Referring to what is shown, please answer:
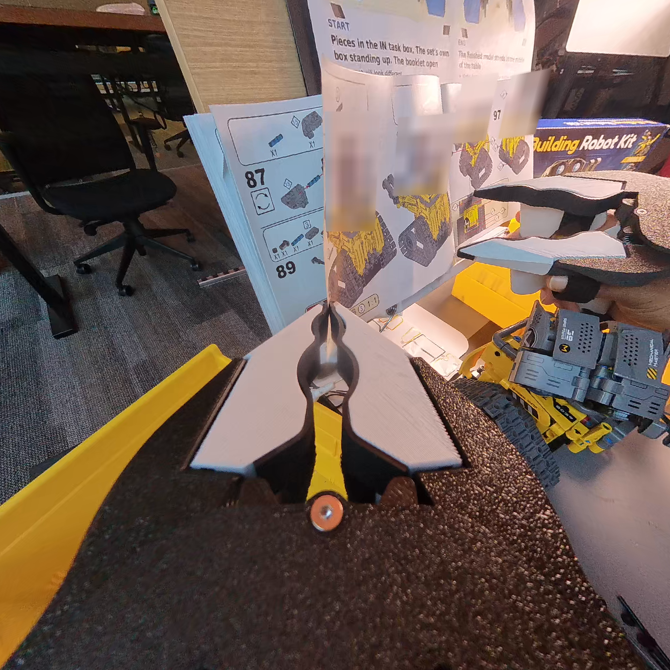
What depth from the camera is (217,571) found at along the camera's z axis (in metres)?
0.04

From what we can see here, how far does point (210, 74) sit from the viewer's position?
0.425 feet

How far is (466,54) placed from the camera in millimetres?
225

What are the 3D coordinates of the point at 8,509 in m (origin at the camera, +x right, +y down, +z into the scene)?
(-0.194, 0.104, 0.167)

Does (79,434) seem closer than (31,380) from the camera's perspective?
Yes

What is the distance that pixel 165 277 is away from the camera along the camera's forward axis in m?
1.65

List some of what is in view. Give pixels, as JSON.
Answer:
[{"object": "booklet page", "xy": [384, 224]}]

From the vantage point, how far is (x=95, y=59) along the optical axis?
0.88 meters

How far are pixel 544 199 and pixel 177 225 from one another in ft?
7.92

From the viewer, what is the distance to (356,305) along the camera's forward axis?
0.582 ft

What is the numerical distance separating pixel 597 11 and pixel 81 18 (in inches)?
48.71

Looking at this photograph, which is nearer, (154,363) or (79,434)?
(79,434)

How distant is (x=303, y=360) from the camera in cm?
9.6

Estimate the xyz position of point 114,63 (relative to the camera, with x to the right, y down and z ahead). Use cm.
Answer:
(-72.1, -89.0, 92.1)

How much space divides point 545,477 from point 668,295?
0.17 m

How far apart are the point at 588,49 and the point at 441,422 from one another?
2.082 feet

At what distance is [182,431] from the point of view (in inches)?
2.81

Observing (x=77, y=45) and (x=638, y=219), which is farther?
(x=77, y=45)
